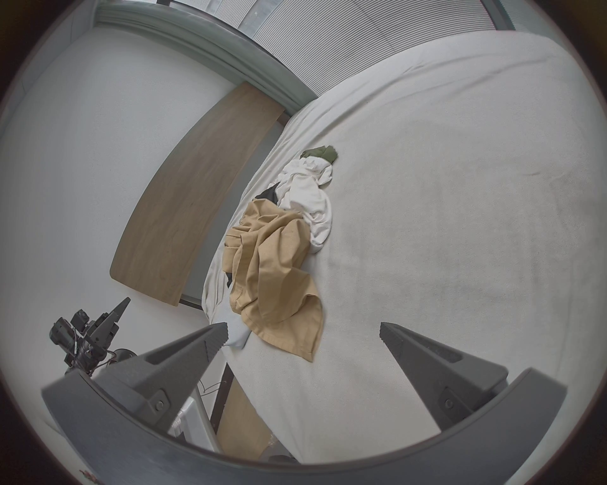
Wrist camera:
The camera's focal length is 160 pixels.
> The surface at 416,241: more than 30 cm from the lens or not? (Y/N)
N
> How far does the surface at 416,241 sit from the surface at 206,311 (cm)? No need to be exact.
around 80 cm
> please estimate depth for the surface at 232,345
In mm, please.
around 316 mm
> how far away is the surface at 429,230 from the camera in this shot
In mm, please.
around 164 mm
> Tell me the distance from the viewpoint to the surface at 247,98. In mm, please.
around 872 mm
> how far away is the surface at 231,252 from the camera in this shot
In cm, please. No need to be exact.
around 34 cm
